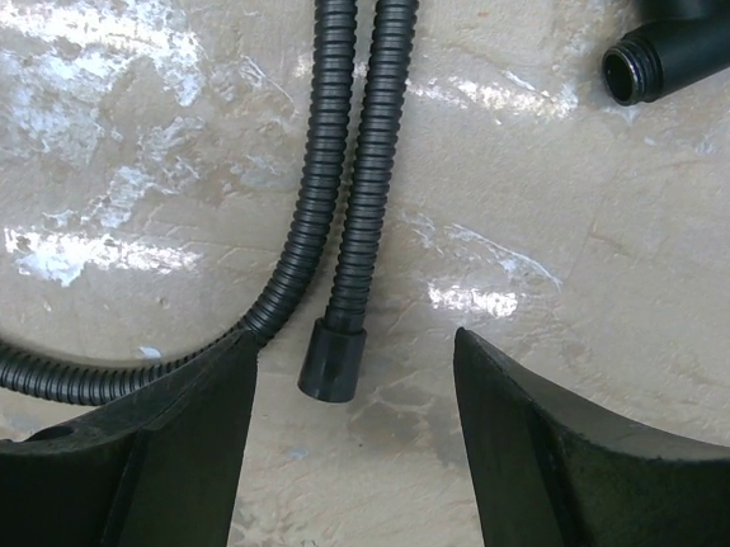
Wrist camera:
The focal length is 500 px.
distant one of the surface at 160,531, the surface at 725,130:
surface at 725,130
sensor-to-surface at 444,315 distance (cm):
19.3
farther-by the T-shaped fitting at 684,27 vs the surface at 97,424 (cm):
7.3
